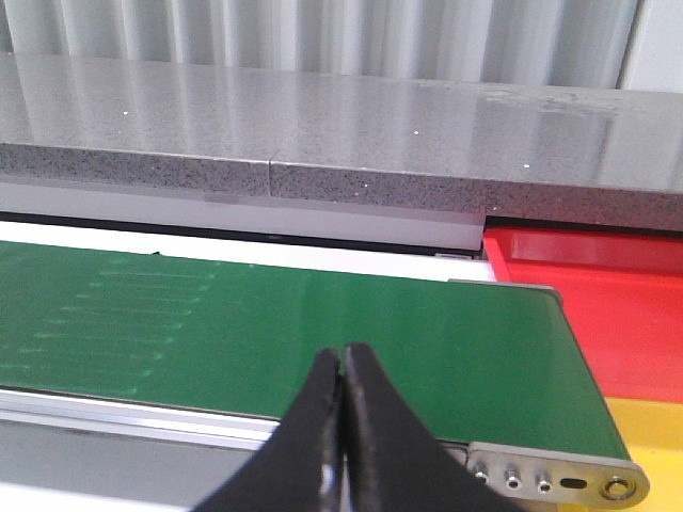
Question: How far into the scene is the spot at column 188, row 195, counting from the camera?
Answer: Around 56.4 cm.

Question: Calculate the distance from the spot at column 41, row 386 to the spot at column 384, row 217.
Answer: About 35.4 cm.

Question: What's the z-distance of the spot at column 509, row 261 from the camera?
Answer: Roughly 53.1 cm from the viewpoint.

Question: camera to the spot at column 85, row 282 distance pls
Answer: Roughly 35.1 cm.

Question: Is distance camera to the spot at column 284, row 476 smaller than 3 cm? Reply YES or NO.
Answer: NO

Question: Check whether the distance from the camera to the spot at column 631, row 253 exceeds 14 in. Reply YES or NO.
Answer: YES

